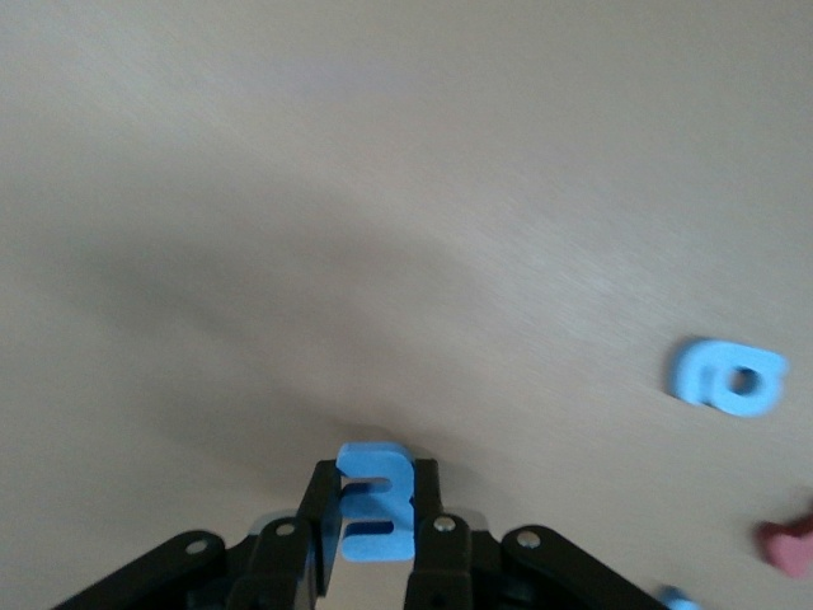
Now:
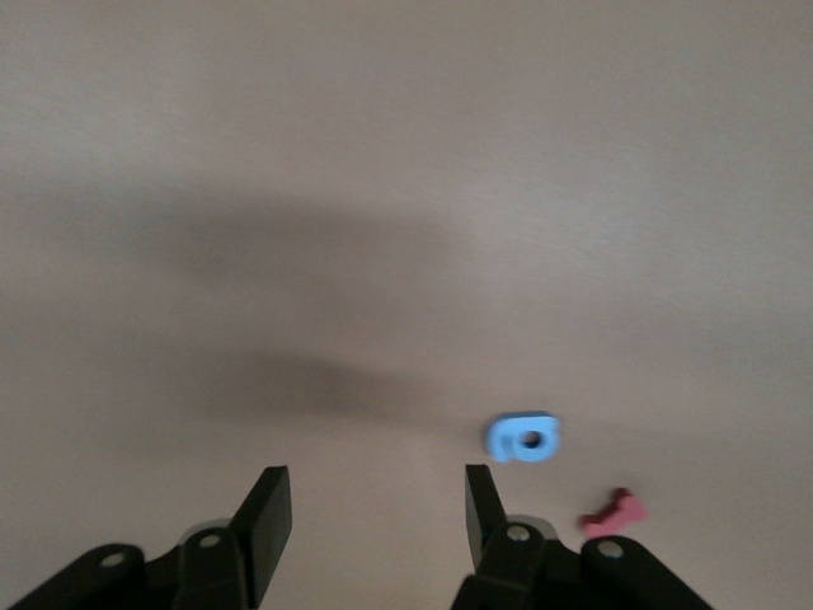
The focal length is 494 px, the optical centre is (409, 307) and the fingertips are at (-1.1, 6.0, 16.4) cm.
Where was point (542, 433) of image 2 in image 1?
[760, 375]
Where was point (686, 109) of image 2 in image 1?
out of view
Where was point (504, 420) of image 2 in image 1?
[711, 342]
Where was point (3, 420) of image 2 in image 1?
out of view
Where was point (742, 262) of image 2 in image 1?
out of view
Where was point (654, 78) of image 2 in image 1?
out of view
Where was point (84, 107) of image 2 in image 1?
out of view
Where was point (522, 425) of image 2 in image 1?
[735, 356]
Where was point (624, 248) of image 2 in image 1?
out of view
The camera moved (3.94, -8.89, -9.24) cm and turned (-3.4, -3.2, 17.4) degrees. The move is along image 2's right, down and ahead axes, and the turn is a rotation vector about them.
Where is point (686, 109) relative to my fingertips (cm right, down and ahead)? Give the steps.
In image 1: out of view, so can't triangulate
Depth ≈ 22.7 cm
Right of the camera ≈ 12.9 cm
Down from the camera ≈ -9.2 cm
Offset = (right, down, depth) - fingertips = (12.9, -9.2, 22.7) - (-1.1, 6.0, 16.4) = (14.0, -15.2, 6.3) cm
Between the fingers? no
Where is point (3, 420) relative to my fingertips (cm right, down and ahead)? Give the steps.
In image 1: out of view, so can't triangulate
Depth ≈ 25.2 cm
Right of the camera ≈ -21.0 cm
Down from the camera ≈ 5.8 cm
Offset = (right, down, depth) - fingertips = (-21.0, 5.8, 25.2) - (-1.1, 6.0, 16.4) = (-19.9, -0.2, 8.8) cm
Between the fingers? no
